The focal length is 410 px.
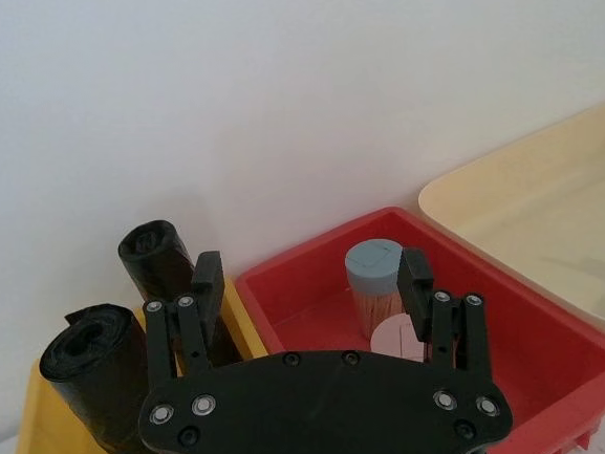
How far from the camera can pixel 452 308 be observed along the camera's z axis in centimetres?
15.1

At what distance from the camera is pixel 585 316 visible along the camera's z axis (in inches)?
10.55

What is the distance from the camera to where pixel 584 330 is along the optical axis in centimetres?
26.2

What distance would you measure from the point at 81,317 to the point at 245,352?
5.25 inches

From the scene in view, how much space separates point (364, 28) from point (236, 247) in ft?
0.740

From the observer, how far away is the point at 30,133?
0.281 m

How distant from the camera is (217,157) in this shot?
34.5cm

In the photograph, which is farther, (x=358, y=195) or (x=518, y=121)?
(x=518, y=121)

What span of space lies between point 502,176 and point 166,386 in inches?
18.56

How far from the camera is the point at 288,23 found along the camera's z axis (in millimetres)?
326

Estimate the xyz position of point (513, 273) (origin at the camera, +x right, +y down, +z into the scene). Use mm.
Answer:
(160, 35, 313)

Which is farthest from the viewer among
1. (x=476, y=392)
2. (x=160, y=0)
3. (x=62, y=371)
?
(x=160, y=0)

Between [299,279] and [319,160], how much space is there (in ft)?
0.388

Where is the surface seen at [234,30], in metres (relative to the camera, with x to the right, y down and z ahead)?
(-0.052, -0.149, 0.312)

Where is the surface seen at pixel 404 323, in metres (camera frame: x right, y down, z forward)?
(0.069, 0.065, 0.281)

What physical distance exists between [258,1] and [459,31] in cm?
20.1

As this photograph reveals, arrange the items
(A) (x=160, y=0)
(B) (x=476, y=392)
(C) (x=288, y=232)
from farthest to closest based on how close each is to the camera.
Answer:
(C) (x=288, y=232), (A) (x=160, y=0), (B) (x=476, y=392)

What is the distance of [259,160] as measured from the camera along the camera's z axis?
361 mm

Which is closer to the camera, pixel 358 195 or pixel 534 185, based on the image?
pixel 358 195

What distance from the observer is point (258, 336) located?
1.055 feet

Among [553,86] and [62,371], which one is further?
[553,86]

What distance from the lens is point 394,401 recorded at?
10.7cm

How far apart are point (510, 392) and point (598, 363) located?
0.074 m
